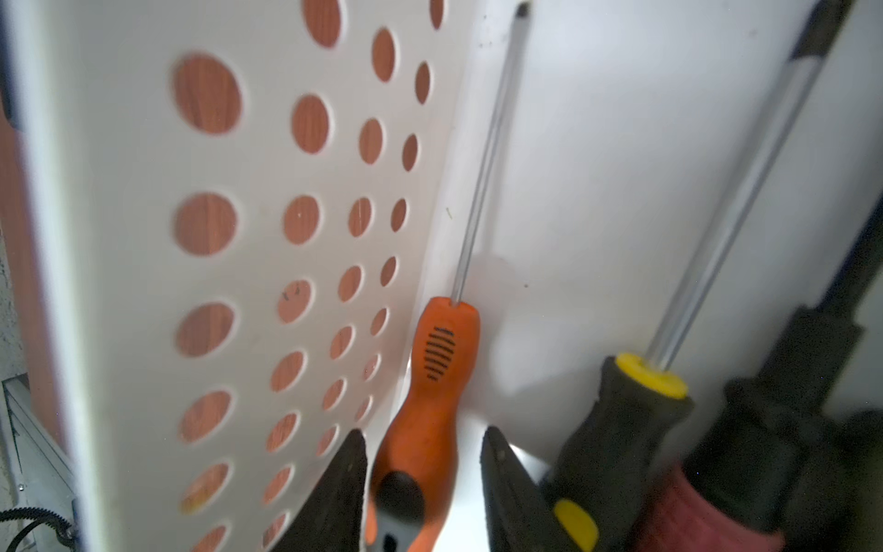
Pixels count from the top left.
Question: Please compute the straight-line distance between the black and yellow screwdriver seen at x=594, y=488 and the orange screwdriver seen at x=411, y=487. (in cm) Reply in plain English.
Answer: Somewhere around 4.7 centimeters.

